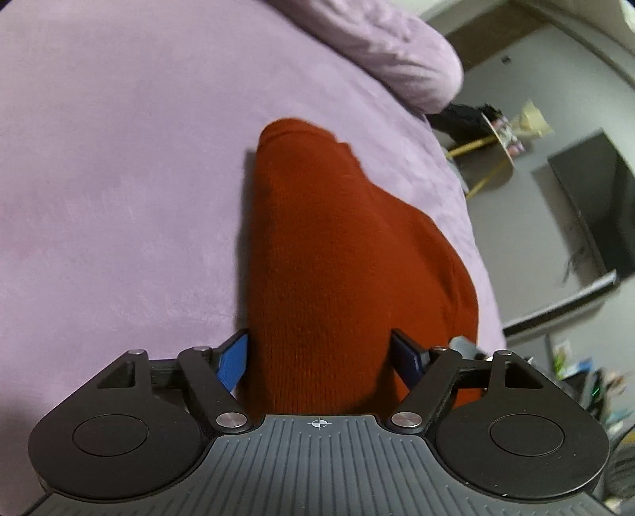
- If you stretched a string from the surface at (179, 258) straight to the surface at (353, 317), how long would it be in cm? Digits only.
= 8.8
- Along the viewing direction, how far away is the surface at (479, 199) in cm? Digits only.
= 189.6
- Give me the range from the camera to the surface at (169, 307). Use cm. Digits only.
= 12.3
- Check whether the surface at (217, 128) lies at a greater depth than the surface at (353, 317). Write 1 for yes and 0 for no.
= 1
